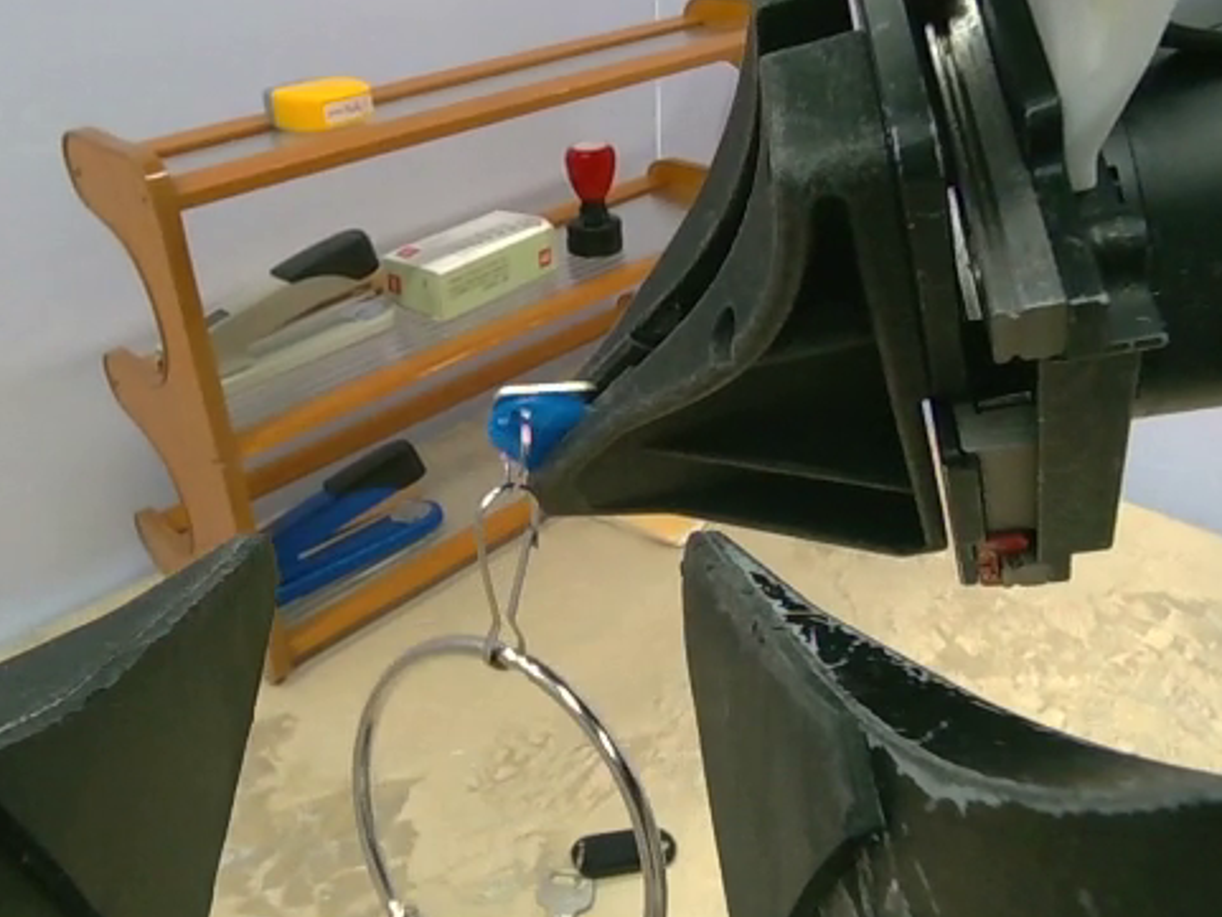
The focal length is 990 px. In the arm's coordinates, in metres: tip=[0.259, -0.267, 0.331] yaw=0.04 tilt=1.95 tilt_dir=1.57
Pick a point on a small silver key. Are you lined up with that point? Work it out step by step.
Small silver key: at (565, 895)
Spot straight below the gripper: below the image
Gap right in the image ~ 0.001 m
Gap up in the image ~ 0.175 m
Image right, in the arm's axes = (cos(yaw), sin(yaw)) = (cos(0.04), sin(0.04)) = (0.999, 0.040)
Image up, in the arm's axes = (-sin(yaw), cos(yaw)) = (-0.040, 0.999)
Move = gap right * image right + gap up * image up = 0.001 * (0.999, 0.040) + 0.175 * (-0.040, 0.999) = (-0.006, 0.175) m
Target = tip + move = (0.259, -0.267) + (-0.006, 0.175) = (0.253, -0.092) m
Length of the move = sqrt((-0.006)**2 + 0.175**2) = 0.175 m
Lined up (within 0.02 m)? 0.175 >= 0.02, so no
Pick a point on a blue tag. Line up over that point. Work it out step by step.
Blue tag: at (544, 407)
Spot straight below the gripper: below the image
Gap right in the image ~ 0.012 m
Gap up in the image ~ 0.046 m
Image right, in the arm's axes = (cos(yaw), sin(yaw)) = (cos(0.04), sin(0.04)) = (0.999, 0.040)
Image up, in the arm's axes = (-sin(yaw), cos(yaw)) = (-0.040, 0.999)
Move = gap right * image right + gap up * image up = 0.012 * (0.999, 0.040) + 0.046 * (-0.040, 0.999) = (0.010, 0.046) m
Target = tip + move = (0.259, -0.267) + (0.010, 0.046) = (0.269, -0.221) m
Length of the move = sqrt(0.010**2 + 0.046**2) = 0.047 m
Already lined up (within 0.02 m)? 0.047 >= 0.02, so no
